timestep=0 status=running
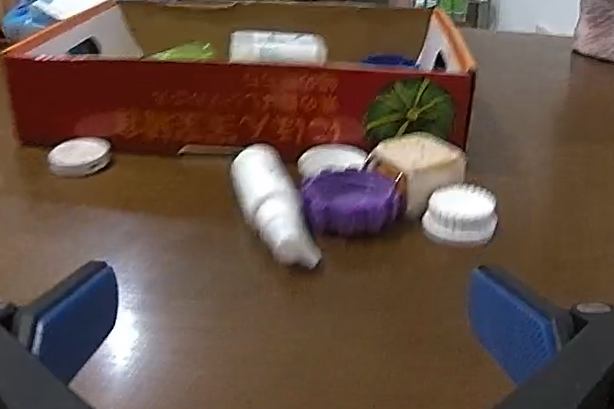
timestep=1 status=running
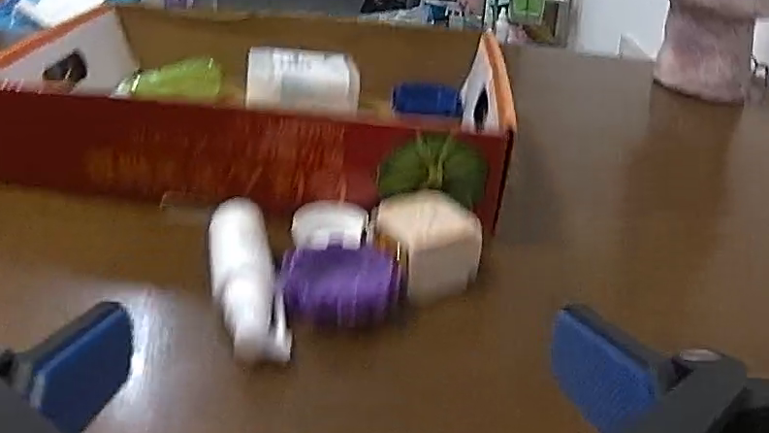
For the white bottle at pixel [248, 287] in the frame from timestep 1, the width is 30 millimeters.
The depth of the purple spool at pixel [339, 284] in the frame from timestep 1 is 317 millimeters.
